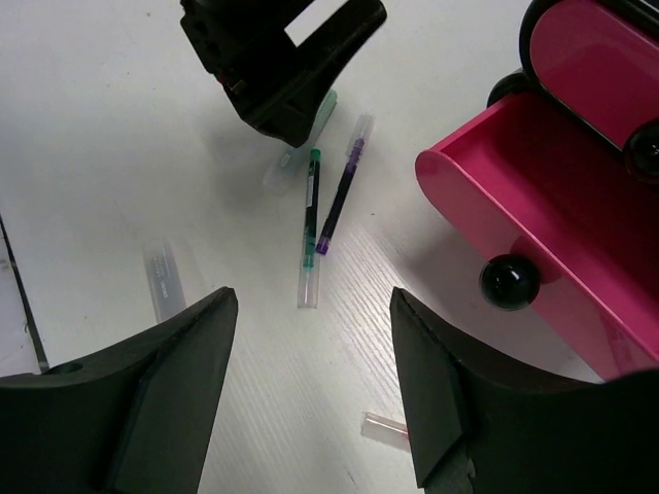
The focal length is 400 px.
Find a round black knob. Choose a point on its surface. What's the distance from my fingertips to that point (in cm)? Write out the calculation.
Where the fingertips would meet: at (312, 298), depth ≈ 14.9 cm
Round black knob: at (510, 280), depth ≈ 20.9 cm
Forward = object depth - fingertip depth = 20.9 - 14.9 = 6.0 cm
Right of the fingertips ≈ 10.0 cm
Down from the fingertips ≈ -0.2 cm
Straight-line distance = sqrt(forward^2 + right^2 + down^2) = sqrt(6.0^2 + 10.0^2 + (-0.2)^2) = 11.7 cm
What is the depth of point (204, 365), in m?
0.113
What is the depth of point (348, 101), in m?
0.386
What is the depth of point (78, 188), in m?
0.362
